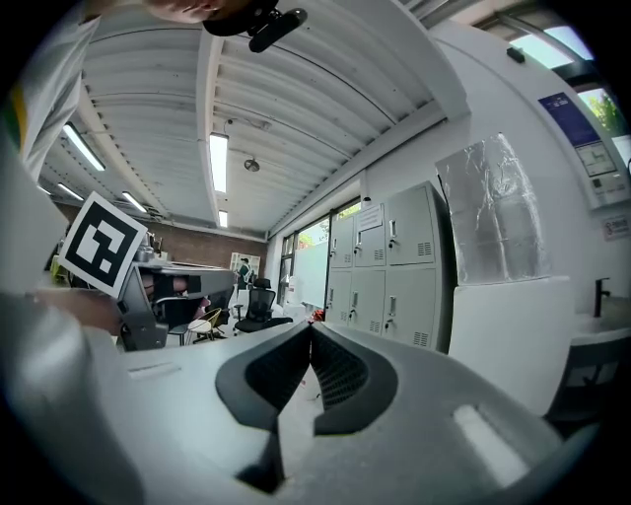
What's the depth of the spot at column 355, row 133 in this frame?
1: 4.8 ft
2: 9.3 ft
-> 1: 4.8 ft
Which is closest to the camera between the spot at column 419, row 238 and the spot at column 388, row 132?
1: the spot at column 388, row 132
2: the spot at column 419, row 238
-> 2: the spot at column 419, row 238
Let me know the depth of the spot at column 267, row 222.
1: 5.5 ft
2: 14.8 ft
3: 9.0 ft
4: 24.4 ft
-> 2: 14.8 ft
